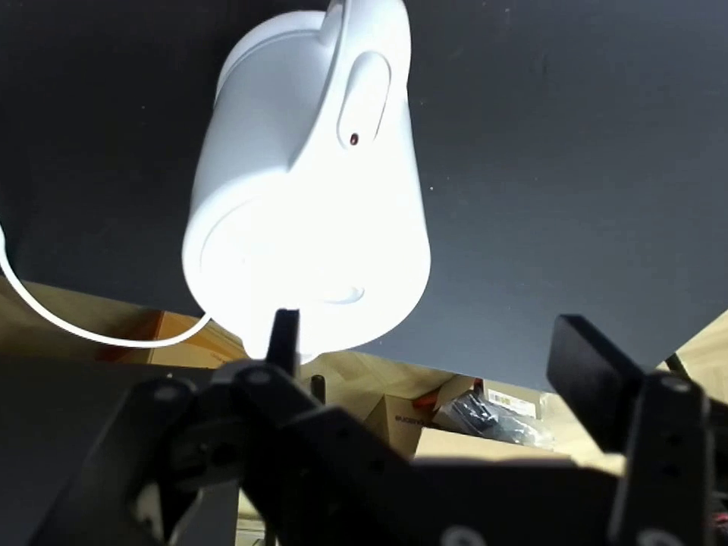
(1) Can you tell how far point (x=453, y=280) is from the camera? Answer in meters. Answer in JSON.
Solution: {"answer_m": 0.535}
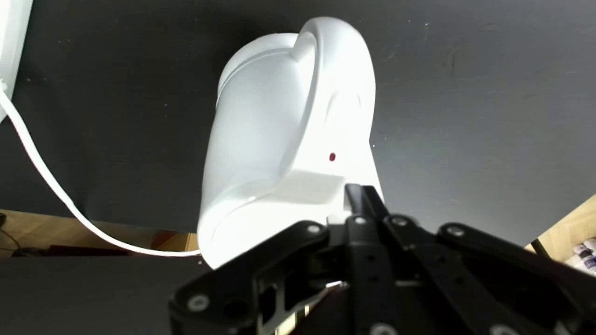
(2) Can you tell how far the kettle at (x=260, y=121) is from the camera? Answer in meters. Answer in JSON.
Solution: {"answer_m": 0.213}
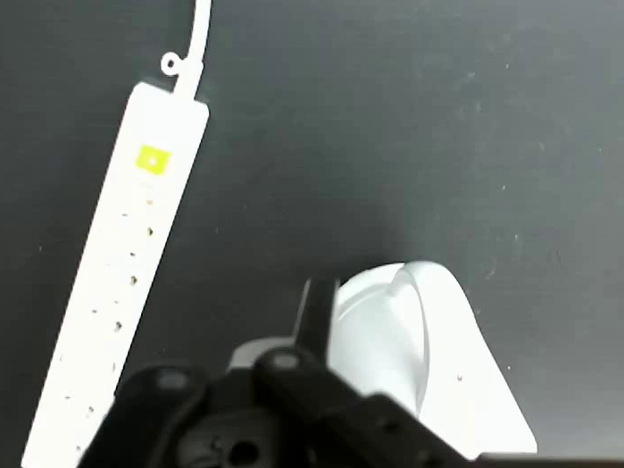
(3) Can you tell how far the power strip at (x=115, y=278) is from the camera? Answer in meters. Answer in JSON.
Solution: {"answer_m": 0.497}
